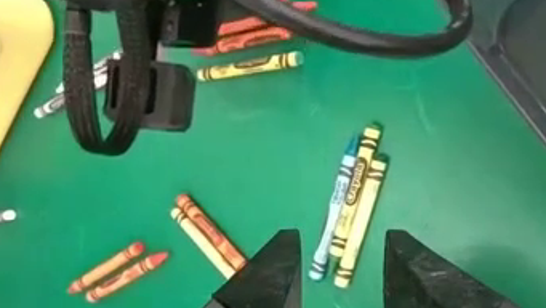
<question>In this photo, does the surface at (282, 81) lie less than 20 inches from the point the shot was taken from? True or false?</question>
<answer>true</answer>
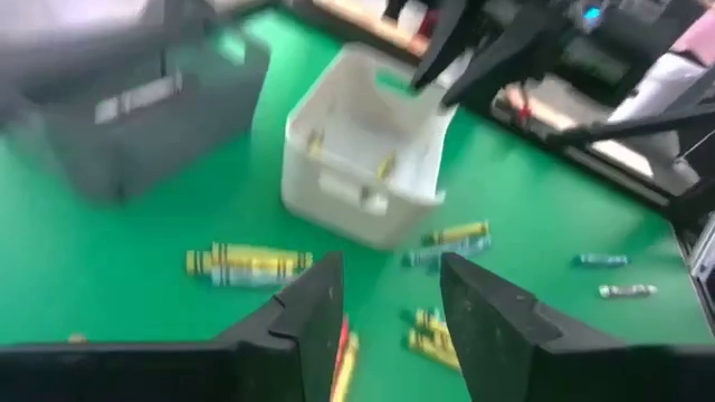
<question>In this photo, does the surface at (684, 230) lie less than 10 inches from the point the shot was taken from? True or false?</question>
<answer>false</answer>
